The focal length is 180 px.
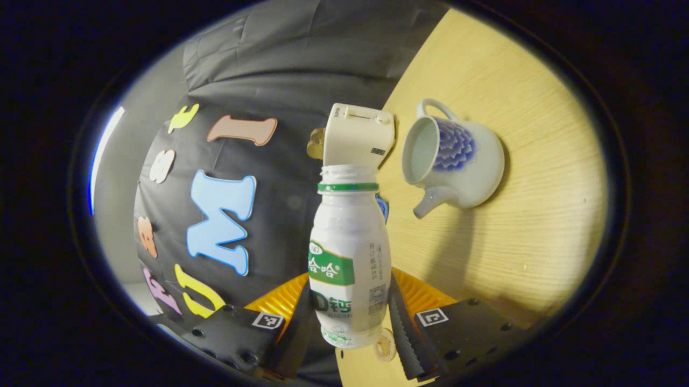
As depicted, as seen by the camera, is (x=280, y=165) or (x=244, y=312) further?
(x=280, y=165)

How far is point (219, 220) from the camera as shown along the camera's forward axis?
483mm

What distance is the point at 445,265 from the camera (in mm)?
154

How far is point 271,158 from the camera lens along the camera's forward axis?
530 millimetres

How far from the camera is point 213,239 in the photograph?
47.3cm

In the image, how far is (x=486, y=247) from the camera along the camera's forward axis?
0.347 ft

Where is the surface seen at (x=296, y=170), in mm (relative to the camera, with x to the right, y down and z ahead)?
(-161, -97, 535)

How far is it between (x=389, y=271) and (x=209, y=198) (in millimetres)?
656

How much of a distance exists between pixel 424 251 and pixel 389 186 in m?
0.231

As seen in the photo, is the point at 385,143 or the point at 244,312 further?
the point at 385,143

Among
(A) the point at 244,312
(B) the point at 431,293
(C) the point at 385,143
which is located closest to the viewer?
(A) the point at 244,312

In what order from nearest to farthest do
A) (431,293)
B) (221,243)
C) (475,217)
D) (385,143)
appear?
(431,293)
(475,217)
(385,143)
(221,243)

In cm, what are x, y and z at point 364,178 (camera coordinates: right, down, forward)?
(1.1, -1.2, 10.3)

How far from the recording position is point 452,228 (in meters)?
0.162

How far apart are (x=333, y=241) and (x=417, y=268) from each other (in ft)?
0.579

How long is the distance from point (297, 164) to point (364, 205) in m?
0.483

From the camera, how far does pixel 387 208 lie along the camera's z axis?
0.370 metres

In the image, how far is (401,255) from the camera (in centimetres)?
26.8

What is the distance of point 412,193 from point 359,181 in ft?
0.698

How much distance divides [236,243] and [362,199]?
57.5 centimetres

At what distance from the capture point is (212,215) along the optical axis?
1.581 ft

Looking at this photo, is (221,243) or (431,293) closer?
(431,293)

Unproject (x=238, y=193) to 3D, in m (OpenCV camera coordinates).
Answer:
(-0.366, -0.010, 0.499)
